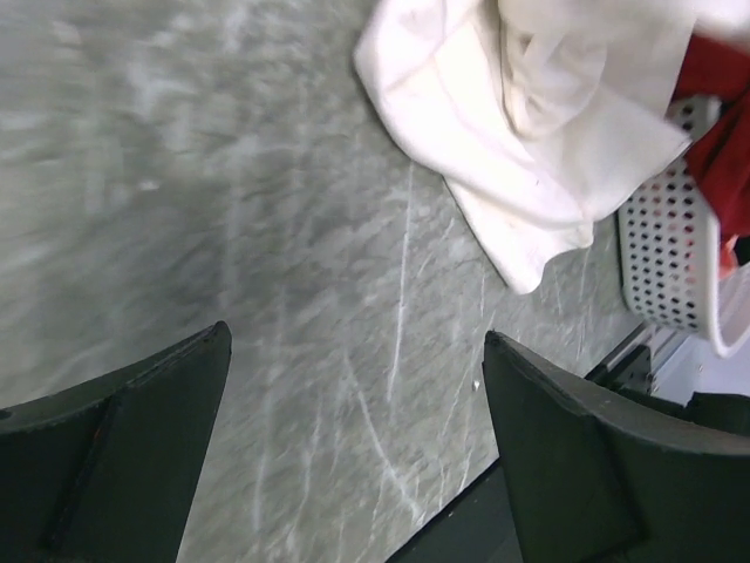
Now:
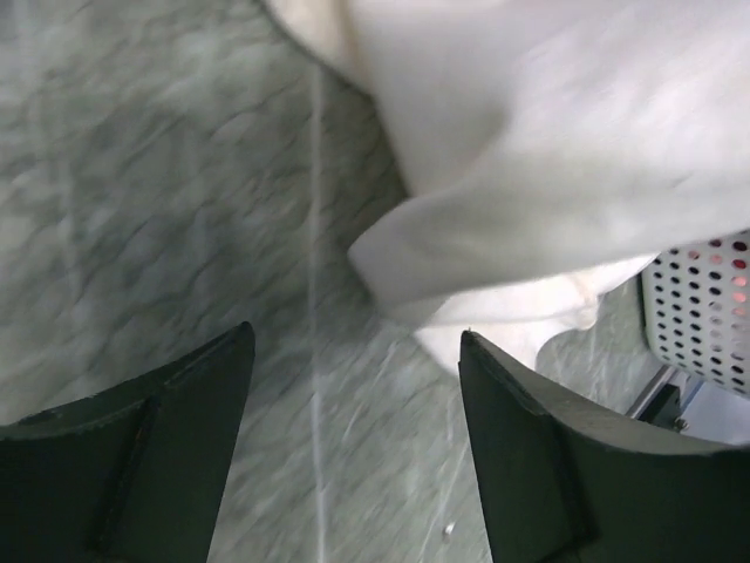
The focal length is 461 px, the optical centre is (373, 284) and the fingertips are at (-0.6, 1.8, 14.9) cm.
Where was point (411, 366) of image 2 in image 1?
[463, 239]
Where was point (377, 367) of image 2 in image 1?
[442, 232]
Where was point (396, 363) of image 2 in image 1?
[453, 234]
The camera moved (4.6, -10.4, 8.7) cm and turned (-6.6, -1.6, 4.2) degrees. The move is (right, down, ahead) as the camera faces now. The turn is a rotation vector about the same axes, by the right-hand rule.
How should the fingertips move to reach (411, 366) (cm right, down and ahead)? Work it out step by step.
Same point in image 1: (463, 239)
Lens distortion: small
With the camera's turn undone = (463, 239) rotated by (6.6, 1.6, -4.2) degrees = (473, 177)
Disparity in y = 177 - 366 = -189 px
Pixels from centre = 177 - 284 = -107 px
Depth = (focal length * move down - pixels from centre * move ahead) / disparity = (461 * (-10.4) - (-107) * 8.7) / (-189) = (-4794.4 - (-930.9)) / (-189) = -3863.5 / (-189) = 20.4 cm
Right of the camera = (x - centre x) * depth / focal length = (411 - 373) * 20.4 / 461 = 1.7 cm
Down from the camera = (y - centre y) * depth / focal length = (366 - 284) * 20.4 / 461 = 3.6 cm
From the fingertips = (right, down, depth) - fingertips = (1.7, 3.6, 20.4) - (-0.6, 1.8, 14.9) = (2.3, 1.8, 5.5) cm
Between the fingers? no
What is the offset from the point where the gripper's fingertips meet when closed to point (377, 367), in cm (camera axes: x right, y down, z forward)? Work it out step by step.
Same point in image 1: (442, 232)
Lens distortion: small
With the camera's turn undone = (442, 232) rotated by (6.6, 1.6, -4.2) degrees = (451, 171)
Disparity in y = 171 - 367 = -196 px
Pixels from centre = 171 - 284 = -113 px
Depth = (focal length * move down - pixels from centre * move ahead) / disparity = (461 * (-10.4) - (-113) * 8.7) / (-196) = (-4794.4 - (-983.1)) / (-196) = -3811.3 / (-196) = 19.4 cm
Right of the camera = (x - centre x) * depth / focal length = (377 - 373) * 19.4 / 461 = 0.2 cm
Down from the camera = (y - centre y) * depth / focal length = (367 - 284) * 19.4 / 461 = 3.5 cm
From the fingertips = (right, down, depth) - fingertips = (0.2, 3.5, 19.4) - (-0.6, 1.8, 14.9) = (0.8, 1.7, 4.5) cm
Between the fingers? no
